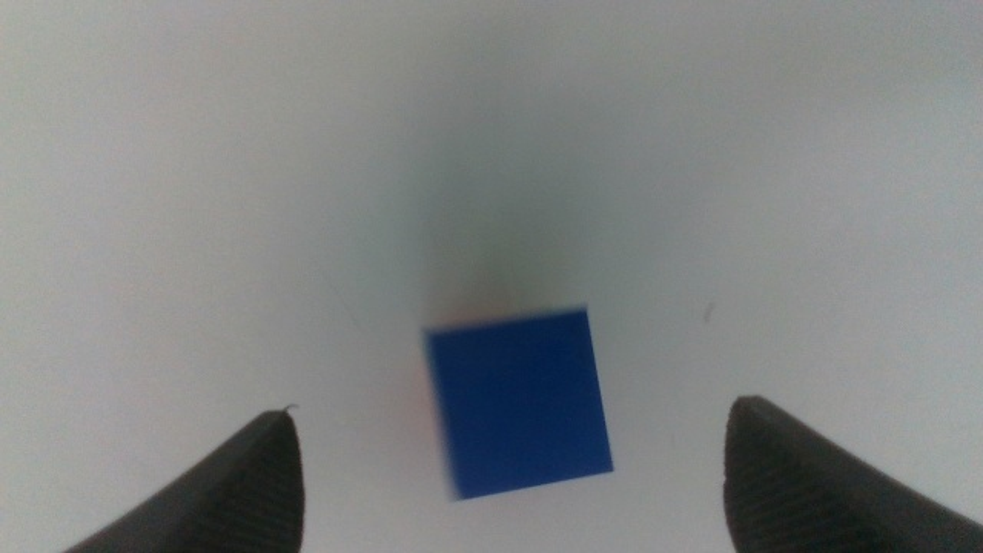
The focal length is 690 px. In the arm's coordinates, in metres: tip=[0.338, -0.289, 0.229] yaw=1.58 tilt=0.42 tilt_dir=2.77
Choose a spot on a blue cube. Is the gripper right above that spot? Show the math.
Blue cube: pixel (519, 398)
Spot straight below the gripper: (432, 355)
Offset right in the picture ≈ 0.021 m
Offset up in the picture ≈ -0.006 m
Picture right, in the arm's axes = (cos(yaw), sin(yaw)) = (cos(1.58), sin(1.58)) = (-0.009, 1.000)
Picture up, in the arm's axes = (-sin(yaw), cos(yaw)) = (-1.000, -0.009)
Move = offset right × picture right + offset up × picture up = 0.021 × (-0.009, 1.000) + (-0.006) × (-1.000, -0.009) = (0.006, 0.021) m
Target = tip + move = (0.338, -0.289) + (0.006, 0.021) = (0.344, -0.268) m
Distance to move = √(0.006² + 0.021²) = 0.022 m
Lined up (within 0.02 m)? 0.022 ≥ 0.02, so no
